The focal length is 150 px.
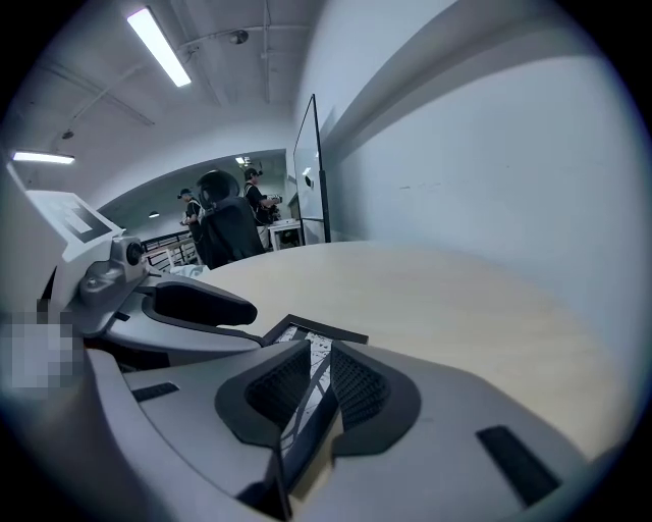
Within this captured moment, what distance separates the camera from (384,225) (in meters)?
0.92

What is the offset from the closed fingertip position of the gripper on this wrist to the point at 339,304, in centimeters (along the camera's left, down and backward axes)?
(-3.5, 2.7, -17.8)

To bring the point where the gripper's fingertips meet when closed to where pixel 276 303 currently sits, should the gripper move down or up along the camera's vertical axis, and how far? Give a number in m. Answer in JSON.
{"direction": "down", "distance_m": 0.032}

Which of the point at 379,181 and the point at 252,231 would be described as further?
the point at 379,181

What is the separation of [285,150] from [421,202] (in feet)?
9.78

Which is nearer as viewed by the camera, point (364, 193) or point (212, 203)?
point (212, 203)

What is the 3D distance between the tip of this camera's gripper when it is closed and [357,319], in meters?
0.15

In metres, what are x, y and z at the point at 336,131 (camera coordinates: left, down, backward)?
(-0.088, -0.991, -0.948)

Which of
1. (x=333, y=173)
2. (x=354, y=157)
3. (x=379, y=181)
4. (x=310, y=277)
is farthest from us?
(x=333, y=173)

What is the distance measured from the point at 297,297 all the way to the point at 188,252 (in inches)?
199.91

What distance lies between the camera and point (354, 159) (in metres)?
1.05

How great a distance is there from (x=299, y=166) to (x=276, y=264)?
1549 mm

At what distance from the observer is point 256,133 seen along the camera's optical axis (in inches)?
87.38

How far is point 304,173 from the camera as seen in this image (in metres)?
1.38

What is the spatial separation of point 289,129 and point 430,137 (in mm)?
2994

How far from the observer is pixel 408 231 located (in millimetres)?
732

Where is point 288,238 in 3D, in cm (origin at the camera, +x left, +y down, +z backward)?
(79.3, -53.2, -328.9)

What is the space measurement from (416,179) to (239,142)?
3.17 meters

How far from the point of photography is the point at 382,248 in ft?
2.00

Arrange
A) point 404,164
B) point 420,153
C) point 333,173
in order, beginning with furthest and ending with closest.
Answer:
1. point 333,173
2. point 404,164
3. point 420,153

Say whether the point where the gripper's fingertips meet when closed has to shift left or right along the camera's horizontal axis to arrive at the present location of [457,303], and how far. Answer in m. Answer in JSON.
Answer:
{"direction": "right", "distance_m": 0.251}

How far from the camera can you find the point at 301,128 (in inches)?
47.72

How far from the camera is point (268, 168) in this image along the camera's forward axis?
12.276 feet

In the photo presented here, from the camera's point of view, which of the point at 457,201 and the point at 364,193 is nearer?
the point at 457,201

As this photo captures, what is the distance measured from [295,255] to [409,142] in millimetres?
740

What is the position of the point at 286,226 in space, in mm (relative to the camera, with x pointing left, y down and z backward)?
(607, -564, -2365)

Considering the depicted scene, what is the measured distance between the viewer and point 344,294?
31.7 centimetres
